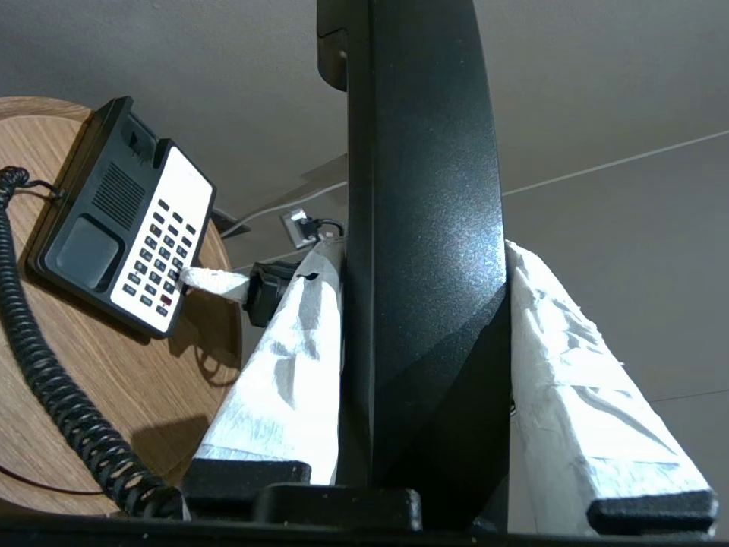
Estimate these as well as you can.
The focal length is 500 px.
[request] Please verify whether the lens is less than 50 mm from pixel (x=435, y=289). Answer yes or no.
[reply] No
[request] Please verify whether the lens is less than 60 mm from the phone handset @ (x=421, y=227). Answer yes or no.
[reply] No
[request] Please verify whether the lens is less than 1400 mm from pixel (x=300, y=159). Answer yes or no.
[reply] Yes
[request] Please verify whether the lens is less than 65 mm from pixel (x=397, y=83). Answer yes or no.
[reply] No
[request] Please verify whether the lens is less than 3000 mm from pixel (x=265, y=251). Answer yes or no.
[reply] Yes
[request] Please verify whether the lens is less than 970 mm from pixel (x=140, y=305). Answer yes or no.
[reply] Yes
